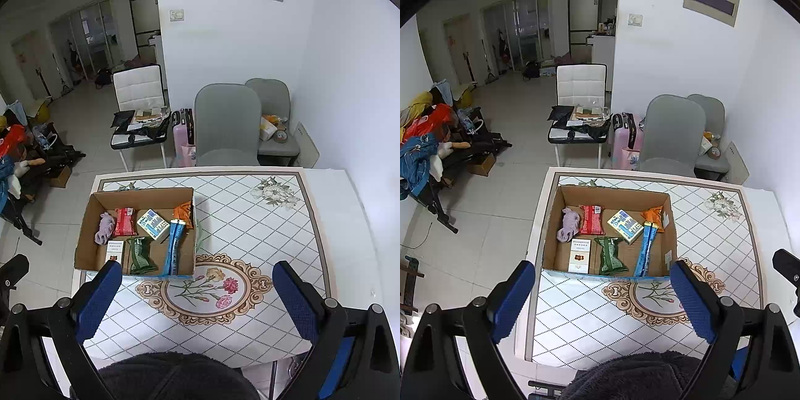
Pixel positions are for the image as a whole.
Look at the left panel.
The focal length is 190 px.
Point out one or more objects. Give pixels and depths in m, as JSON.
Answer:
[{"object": "oval flower medallion", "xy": [205, 289], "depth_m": 0.482}]

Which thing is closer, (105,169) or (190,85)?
(190,85)

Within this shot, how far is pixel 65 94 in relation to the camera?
9.724 feet

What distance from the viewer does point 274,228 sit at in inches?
22.64

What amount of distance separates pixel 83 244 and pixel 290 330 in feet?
2.132

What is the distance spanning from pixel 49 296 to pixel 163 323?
1.308 metres

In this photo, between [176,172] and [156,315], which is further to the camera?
[176,172]

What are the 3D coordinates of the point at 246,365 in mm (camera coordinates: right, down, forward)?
(130, 444, 354)

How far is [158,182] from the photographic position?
67.9 centimetres

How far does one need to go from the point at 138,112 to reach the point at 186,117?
1.427 feet

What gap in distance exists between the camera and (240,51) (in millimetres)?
962

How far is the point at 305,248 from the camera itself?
1.755ft

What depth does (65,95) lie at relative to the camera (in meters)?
2.906

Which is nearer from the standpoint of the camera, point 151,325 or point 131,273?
point 151,325

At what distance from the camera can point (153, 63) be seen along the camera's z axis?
2.942m

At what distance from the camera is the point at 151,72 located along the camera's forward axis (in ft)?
3.858

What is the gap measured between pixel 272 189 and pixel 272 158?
714mm

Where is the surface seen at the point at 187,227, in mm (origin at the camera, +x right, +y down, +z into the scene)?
(-34, 80, 543)
